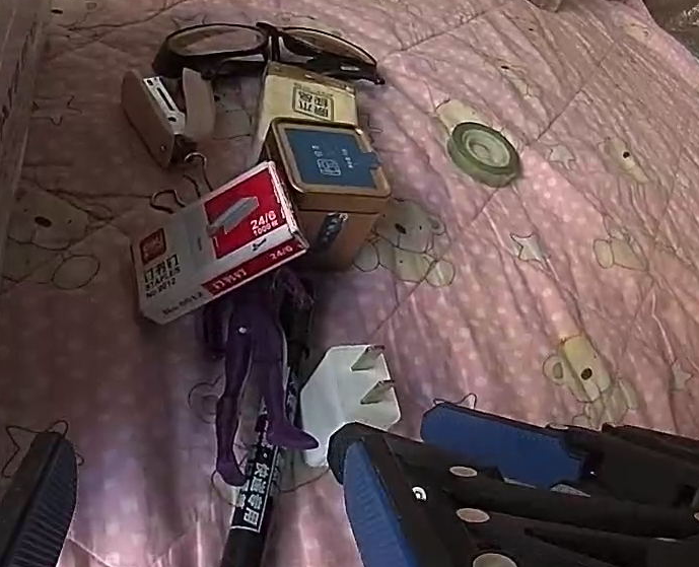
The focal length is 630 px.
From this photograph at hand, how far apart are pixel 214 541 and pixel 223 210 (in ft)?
0.404

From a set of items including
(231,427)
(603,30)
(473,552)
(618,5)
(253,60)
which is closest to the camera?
(473,552)

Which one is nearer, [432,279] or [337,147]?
[337,147]

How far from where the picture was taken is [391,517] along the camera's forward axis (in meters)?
0.095

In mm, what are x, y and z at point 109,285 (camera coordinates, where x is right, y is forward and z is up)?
(-98, 242, -1)

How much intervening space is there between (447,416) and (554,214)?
0.731 ft

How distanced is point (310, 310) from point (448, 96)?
230 millimetres

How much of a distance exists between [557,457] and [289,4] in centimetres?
37.9

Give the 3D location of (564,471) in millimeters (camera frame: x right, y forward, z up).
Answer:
(72, 188, -59)

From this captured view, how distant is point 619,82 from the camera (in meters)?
0.600

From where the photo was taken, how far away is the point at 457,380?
280 millimetres

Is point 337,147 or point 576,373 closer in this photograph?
point 337,147

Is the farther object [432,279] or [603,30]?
[603,30]

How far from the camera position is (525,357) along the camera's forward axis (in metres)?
0.306

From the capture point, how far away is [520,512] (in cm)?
12.8

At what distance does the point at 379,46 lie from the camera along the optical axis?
1.438ft

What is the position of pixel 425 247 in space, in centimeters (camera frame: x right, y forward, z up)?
(4.0, 32.5, 1.8)

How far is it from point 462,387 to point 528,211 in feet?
0.501

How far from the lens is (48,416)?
0.201 metres

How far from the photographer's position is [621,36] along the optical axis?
72.3cm

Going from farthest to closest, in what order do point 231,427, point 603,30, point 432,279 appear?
1. point 603,30
2. point 432,279
3. point 231,427

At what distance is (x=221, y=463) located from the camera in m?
0.216

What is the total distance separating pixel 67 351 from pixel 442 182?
0.773 ft
